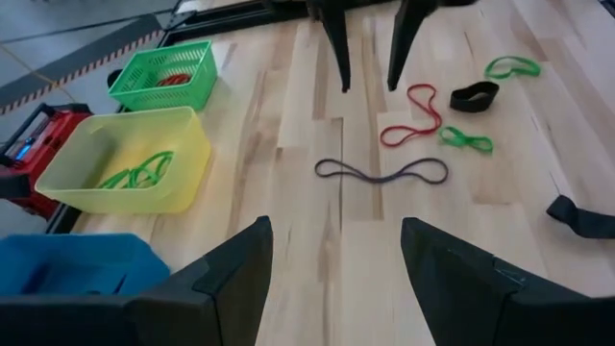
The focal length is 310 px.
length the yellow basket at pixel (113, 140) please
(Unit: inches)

7.6 in

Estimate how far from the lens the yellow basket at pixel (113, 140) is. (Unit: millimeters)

462 mm

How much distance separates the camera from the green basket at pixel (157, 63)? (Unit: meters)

0.547 m

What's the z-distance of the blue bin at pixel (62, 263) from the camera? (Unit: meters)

0.368 m

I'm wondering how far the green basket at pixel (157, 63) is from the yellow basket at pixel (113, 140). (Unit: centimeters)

17.0 cm

